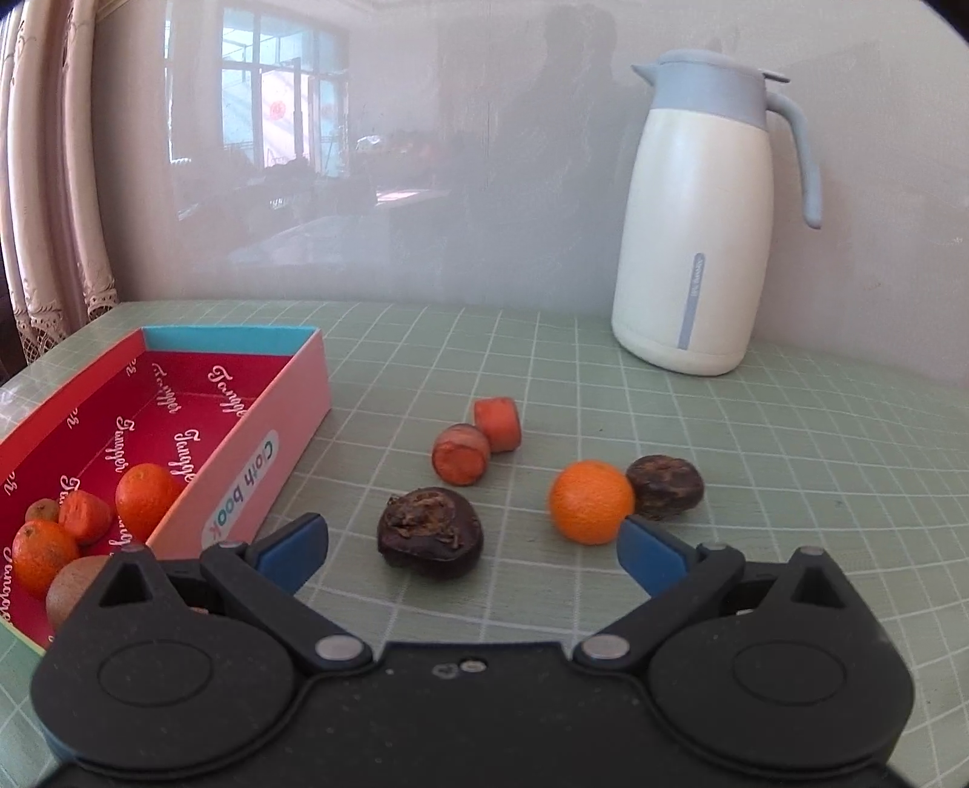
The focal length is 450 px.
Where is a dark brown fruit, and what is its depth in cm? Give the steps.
Position in the image: (429, 531)
Edges: (381, 516), (482, 545)
Apparent size = √((482 − 381)² + (545 − 516)²) = 105 px
Real size ≈ 4.4 cm
Distance = focal length × real size / apparent size = 450 × 4.4 / 105 = 18.9 cm
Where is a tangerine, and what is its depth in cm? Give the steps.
Position in the image: (590, 499)
Edges: (566, 536), (613, 466)
Apparent size = √((613 − 566)² + (536 − 466)²) = 84 px
Real size ≈ 3.8 cm
Distance = focal length × real size / apparent size = 450 × 3.8 / 84 = 20.4 cm
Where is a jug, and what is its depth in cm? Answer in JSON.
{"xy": [694, 253], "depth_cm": 29.1}
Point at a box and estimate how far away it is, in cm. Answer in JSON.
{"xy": [223, 406], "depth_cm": 29.1}
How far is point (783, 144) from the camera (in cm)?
31.6
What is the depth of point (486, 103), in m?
0.37
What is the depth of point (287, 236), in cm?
48.2
